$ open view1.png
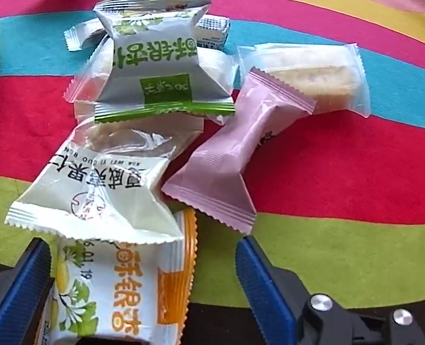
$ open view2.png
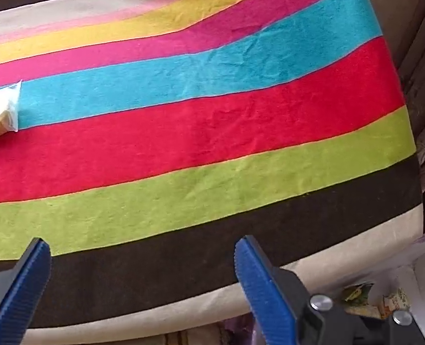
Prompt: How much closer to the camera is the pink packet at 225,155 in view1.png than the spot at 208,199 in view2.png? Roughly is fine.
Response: 9cm

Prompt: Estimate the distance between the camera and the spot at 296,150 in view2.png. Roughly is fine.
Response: 25cm

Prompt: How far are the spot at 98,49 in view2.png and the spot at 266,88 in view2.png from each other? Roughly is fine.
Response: 17cm

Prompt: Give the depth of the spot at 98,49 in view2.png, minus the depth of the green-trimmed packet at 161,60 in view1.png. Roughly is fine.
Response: 17cm

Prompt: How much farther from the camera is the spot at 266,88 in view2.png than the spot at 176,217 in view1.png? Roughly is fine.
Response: 17cm

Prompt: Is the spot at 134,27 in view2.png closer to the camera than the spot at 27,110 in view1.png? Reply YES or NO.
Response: NO

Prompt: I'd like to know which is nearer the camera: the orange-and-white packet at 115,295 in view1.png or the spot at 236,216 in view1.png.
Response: The orange-and-white packet at 115,295 in view1.png

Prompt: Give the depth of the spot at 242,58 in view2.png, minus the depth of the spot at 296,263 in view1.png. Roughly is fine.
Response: 16cm

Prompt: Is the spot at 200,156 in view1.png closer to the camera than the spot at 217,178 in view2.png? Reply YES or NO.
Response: YES

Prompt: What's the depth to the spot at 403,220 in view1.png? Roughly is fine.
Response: 15cm

